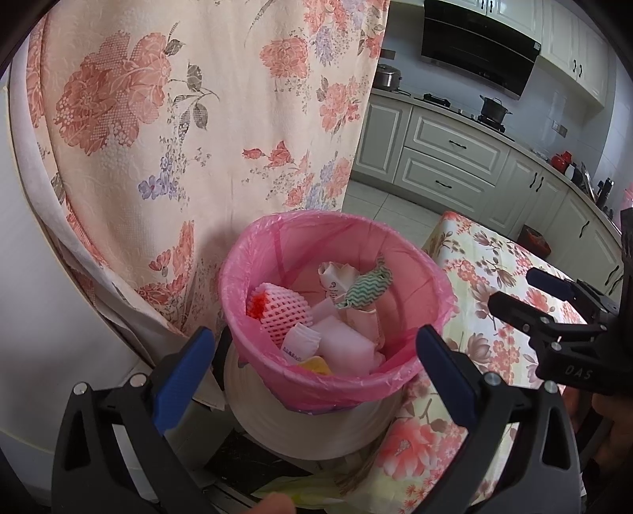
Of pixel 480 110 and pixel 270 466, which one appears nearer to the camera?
pixel 270 466

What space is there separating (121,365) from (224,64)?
0.350 metres

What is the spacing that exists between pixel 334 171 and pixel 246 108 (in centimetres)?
36.3

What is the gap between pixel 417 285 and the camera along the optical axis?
289 millimetres

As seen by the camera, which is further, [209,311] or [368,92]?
[368,92]

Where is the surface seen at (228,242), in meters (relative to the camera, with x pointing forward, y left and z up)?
(0.346, 0.129, 0.028)

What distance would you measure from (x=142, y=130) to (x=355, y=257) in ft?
1.037

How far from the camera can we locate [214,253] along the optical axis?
323 millimetres

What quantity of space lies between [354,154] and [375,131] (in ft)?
3.882

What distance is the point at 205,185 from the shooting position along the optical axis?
25.9 centimetres

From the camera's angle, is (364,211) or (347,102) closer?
(347,102)

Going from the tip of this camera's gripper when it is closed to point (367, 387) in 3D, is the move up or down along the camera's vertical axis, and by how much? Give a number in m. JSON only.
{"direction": "down", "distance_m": 0.062}

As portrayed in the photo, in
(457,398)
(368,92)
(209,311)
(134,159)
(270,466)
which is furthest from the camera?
(270,466)

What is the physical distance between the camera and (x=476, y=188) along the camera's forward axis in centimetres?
142.2

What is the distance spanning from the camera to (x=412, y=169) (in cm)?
160.6

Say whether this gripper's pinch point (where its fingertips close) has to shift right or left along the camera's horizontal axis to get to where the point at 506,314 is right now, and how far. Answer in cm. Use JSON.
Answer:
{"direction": "right", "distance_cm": 13.0}

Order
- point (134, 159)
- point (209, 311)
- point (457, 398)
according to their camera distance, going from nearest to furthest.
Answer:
point (457, 398) < point (134, 159) < point (209, 311)

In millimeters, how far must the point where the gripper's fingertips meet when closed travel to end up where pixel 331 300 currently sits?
219

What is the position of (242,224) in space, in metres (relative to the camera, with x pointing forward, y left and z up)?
(0.361, 0.112, 0.055)

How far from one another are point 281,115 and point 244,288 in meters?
0.246

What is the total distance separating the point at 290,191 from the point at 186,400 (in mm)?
383

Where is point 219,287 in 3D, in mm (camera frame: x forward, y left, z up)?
(225, 93, -26)

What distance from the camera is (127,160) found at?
131mm

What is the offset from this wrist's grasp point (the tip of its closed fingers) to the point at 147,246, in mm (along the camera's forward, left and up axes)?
(46, 146, 47)

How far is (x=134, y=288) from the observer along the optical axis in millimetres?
195

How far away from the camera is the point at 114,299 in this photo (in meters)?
0.170

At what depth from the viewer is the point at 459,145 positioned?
1318mm
